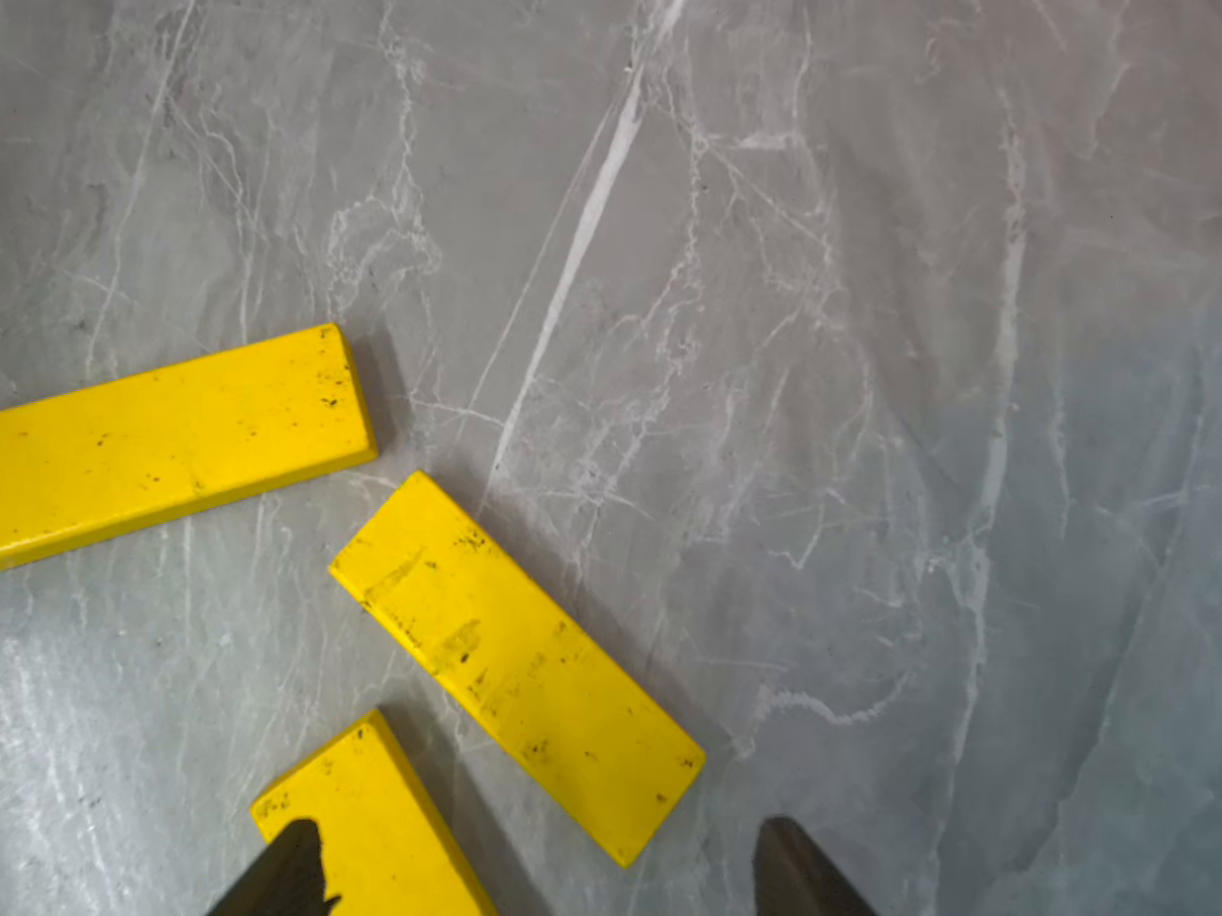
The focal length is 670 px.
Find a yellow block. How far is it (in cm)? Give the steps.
Pixel: (49, 475)
Endpoints: (126, 378), (164, 521)
Span in the image = sqrt((164 - 126)^2 + (521 - 378)^2) = 148 px
Actual span: about 3.1 cm
Distance from the camera = focal length * actual span / span in the image = 670 * 3.1 / 148 = 14.0 cm
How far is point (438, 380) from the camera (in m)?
0.170
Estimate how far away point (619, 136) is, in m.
0.186
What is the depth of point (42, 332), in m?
0.161
